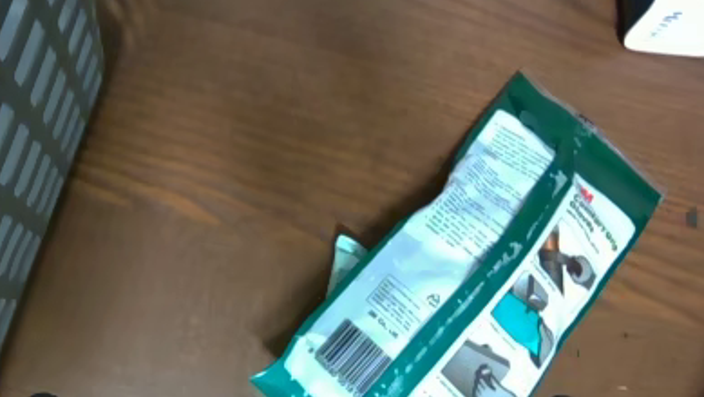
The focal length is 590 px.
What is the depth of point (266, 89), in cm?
41.3
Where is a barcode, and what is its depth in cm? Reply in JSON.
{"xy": [350, 354], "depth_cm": 33.8}
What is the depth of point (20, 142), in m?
0.252
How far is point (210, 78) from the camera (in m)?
0.410
